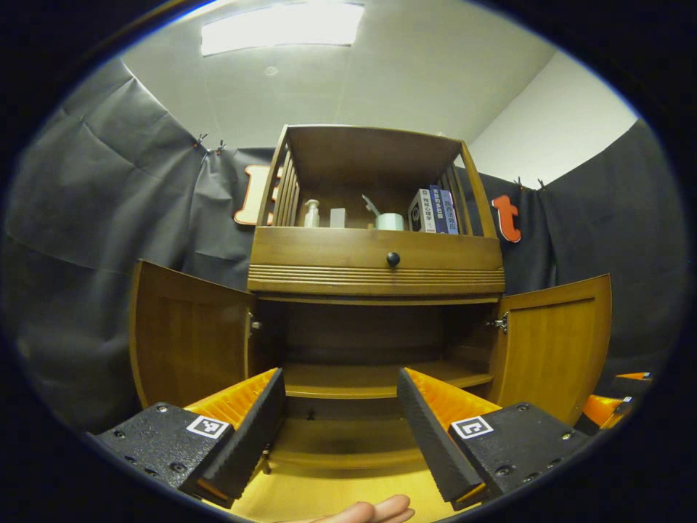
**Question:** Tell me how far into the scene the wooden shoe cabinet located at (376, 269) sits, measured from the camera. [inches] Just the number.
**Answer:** 16.0

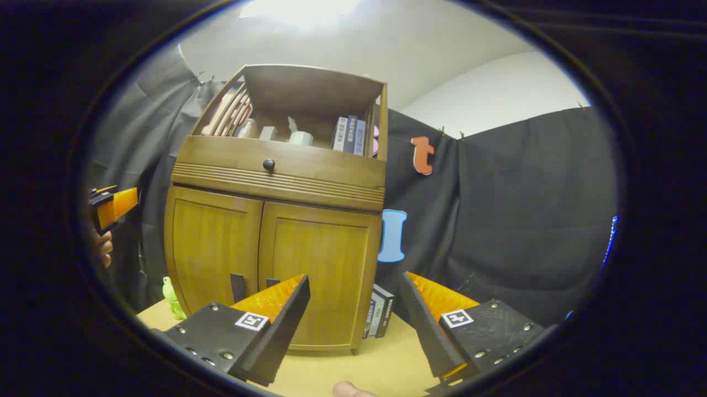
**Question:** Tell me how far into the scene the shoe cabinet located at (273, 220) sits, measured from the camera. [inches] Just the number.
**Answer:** 14.1

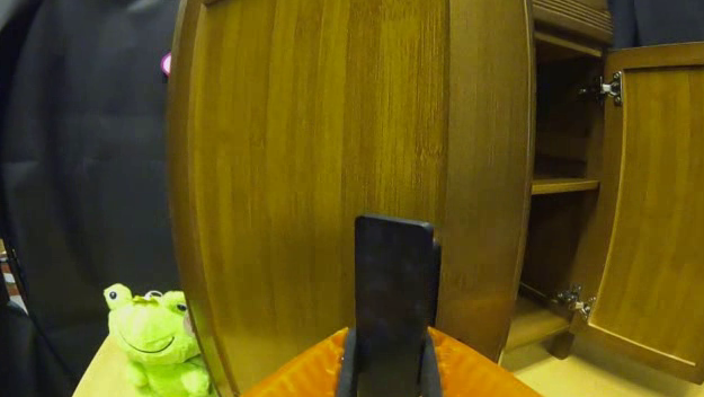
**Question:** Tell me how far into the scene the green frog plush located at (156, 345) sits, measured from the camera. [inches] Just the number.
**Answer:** 14.7

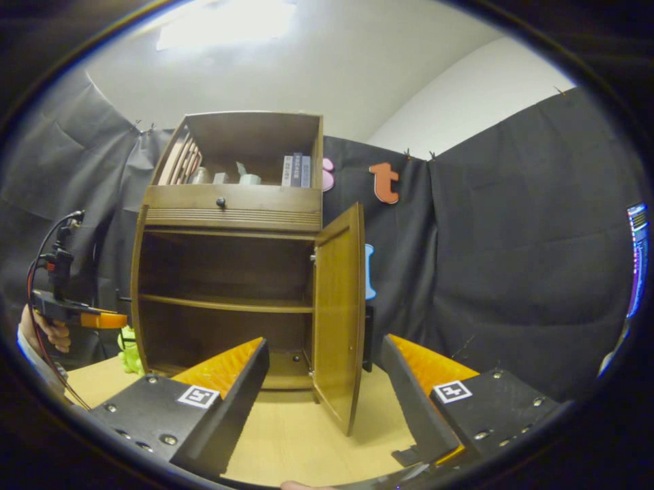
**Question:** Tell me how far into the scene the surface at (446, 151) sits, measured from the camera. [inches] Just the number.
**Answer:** 42.4

